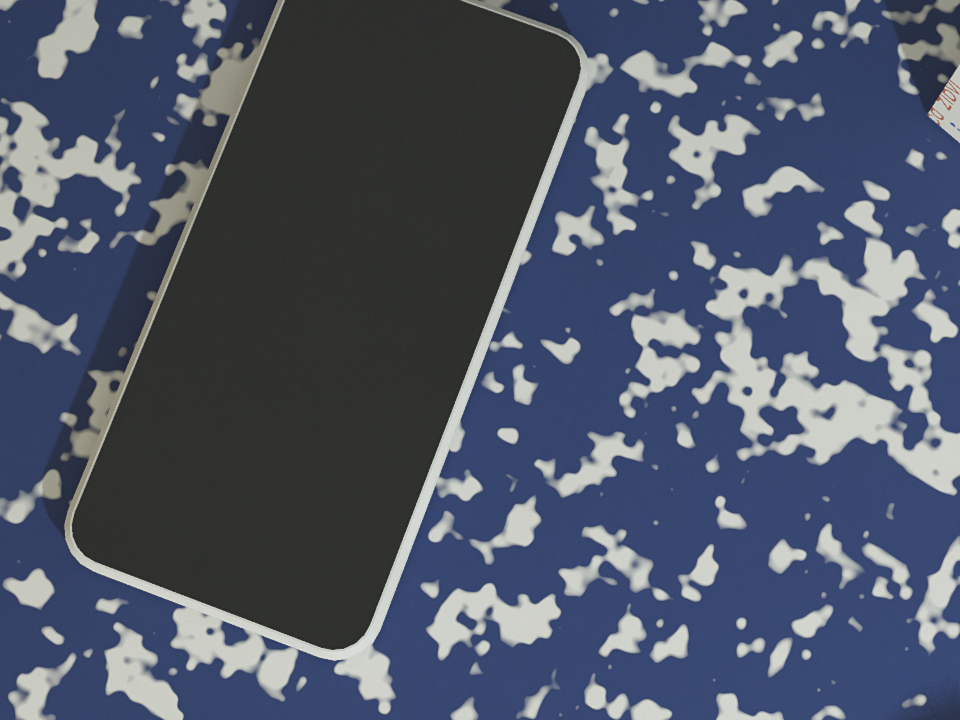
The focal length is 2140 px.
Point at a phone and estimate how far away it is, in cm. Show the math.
Location: (328, 314)
Opposite edges: (178, 243), (482, 360)
Size in pixels = √((482 − 178)² + (360 − 243)²) = 326 px
True size ≈ 7.6 cm
Distance from the camera = focal length × true size ÷ size in pixels = 2140 × 7.6 ÷ 326 = 49.9 cm
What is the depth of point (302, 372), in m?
0.489
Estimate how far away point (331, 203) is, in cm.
49.7
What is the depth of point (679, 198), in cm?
50.4
